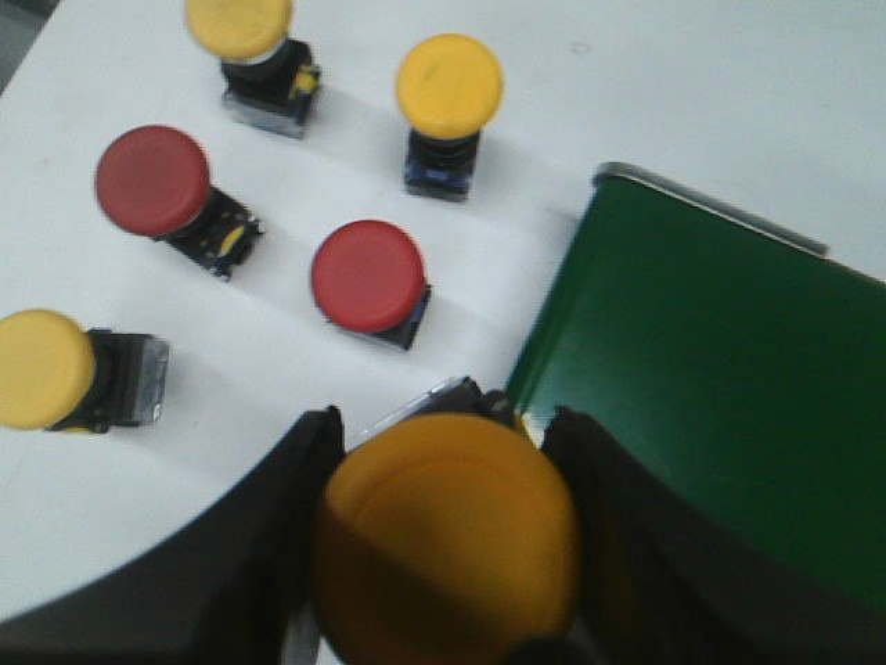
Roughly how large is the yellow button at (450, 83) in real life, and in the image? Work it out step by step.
Physical size ≈ 3.8 cm
Opposite edges: (450, 33), (450, 139)
Size in the image = 139 − 33 = 106 px
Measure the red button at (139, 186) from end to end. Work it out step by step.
Physical size ≈ 3.8 cm
Opposite edges: (101, 206), (204, 155)
Size in the image = √((204 − 101)² + (206 − 155)²) = 115 px
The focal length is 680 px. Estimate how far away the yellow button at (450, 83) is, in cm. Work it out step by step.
Depth = focal length × physical size / size in the image = 680 × 3.8 / 106 = 24.4 cm
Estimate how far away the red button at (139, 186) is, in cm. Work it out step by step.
Depth = focal length × physical size / size in the image = 680 × 3.8 / 115 = 22.5 cm
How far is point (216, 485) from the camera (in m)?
0.286
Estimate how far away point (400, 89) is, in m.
0.237
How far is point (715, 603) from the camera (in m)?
0.066
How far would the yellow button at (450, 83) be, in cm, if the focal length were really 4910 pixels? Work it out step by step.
Depth = focal length × physical size / size in the image = 4910 × 3.8 / 106 = 176.0 cm
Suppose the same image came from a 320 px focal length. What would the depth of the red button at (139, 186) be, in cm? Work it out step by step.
Depth = focal length × physical size / size in the image = 320 × 3.8 / 115 = 10.6 cm
